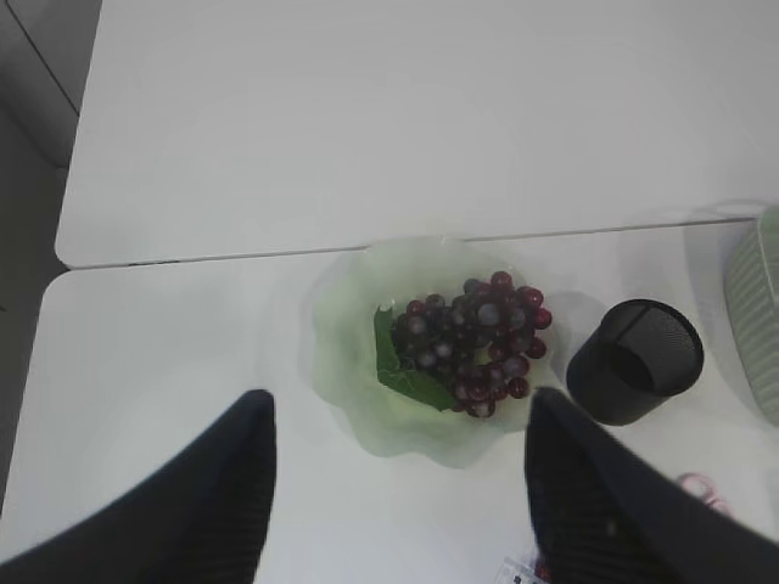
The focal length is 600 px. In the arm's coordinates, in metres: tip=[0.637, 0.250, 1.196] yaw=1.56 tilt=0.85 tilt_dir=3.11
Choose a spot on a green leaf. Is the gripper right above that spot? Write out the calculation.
Green leaf: at (418, 386)
Where the gripper would land: (380, 551)
Offset right in the image ~ 0.031 m
Offset up in the image ~ 0.129 m
Image right, in the arm's axes = (cos(yaw), sin(yaw)) = (cos(1.56), sin(1.56)) = (0.011, 1.000)
Image up, in the arm's axes = (-sin(yaw), cos(yaw)) = (-1.000, 0.011)
Move = offset right * image right + offset up * image up = 0.031 * (0.011, 1.000) + 0.129 * (-1.000, 0.011) = (-0.129, 0.032) m
New position = tip + move = (0.637, 0.250) + (-0.129, 0.032) = (0.508, 0.282) m
Length of the move = sqrt((-0.129)**2 + 0.032**2) = 0.133 m
Lined up (within 0.02 m)? 0.133 >= 0.02, so no
